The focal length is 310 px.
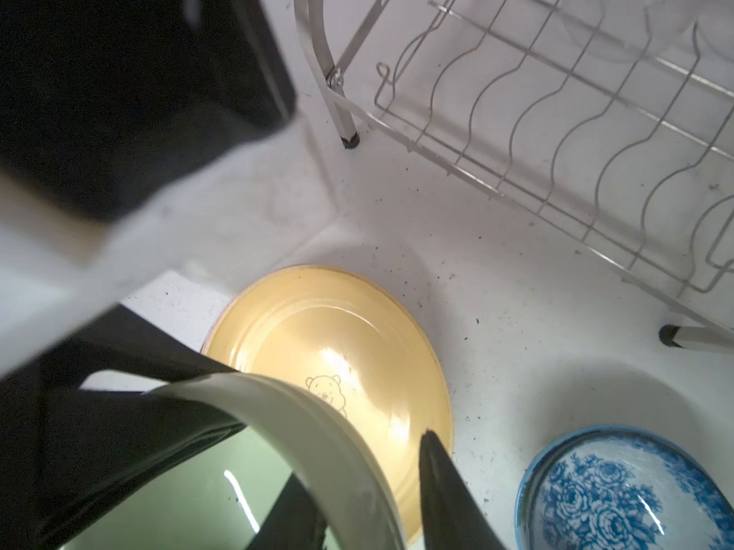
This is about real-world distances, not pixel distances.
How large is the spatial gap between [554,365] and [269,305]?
0.235m

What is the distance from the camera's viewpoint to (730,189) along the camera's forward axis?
0.777 ft

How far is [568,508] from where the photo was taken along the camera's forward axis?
21.9 centimetres

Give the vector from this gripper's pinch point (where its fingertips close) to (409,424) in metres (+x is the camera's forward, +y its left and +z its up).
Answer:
(0.125, -0.029, -0.050)

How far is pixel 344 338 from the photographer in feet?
0.782

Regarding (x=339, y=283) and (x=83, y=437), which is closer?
(x=83, y=437)

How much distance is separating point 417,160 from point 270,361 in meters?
0.208

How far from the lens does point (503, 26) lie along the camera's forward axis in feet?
0.904

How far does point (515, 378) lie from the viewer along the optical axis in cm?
25.3

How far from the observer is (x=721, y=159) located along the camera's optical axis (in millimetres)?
239

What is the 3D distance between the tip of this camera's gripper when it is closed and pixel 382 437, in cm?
14.8

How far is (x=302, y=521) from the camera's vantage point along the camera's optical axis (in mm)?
64

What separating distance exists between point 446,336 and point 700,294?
0.658ft

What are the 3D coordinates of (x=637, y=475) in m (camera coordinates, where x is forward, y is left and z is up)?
(0.209, -0.186, -0.129)

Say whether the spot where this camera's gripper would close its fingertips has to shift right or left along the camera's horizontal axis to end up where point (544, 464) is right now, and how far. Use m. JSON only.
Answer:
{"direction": "right", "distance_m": 0.112}

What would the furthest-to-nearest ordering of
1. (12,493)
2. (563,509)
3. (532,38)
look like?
(532,38)
(563,509)
(12,493)

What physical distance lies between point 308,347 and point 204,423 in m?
0.153

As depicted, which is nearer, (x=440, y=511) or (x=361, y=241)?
(x=440, y=511)

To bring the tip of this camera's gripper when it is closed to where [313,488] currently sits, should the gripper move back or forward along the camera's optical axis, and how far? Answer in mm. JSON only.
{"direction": "back", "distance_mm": 23}

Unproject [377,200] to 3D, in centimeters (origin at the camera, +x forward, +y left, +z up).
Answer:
(28.3, -1.0, 6.4)

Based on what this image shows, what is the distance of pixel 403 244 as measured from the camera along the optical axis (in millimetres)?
276

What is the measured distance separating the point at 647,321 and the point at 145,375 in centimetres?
32.7

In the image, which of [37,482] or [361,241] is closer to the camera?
[37,482]

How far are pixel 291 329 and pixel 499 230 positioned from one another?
192mm

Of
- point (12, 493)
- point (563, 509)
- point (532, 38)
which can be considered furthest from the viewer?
point (532, 38)

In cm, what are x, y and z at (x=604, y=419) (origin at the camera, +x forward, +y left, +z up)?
(24.1, -18.8, -10.7)

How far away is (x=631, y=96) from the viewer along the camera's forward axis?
253 mm
